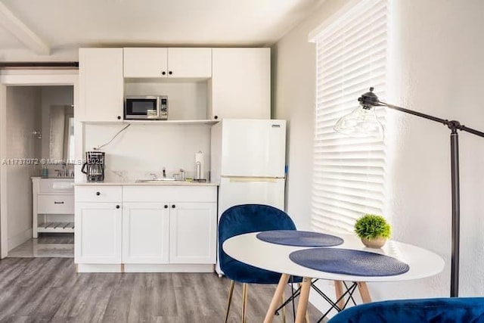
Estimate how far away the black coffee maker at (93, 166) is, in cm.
396.3
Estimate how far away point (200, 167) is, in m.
4.055
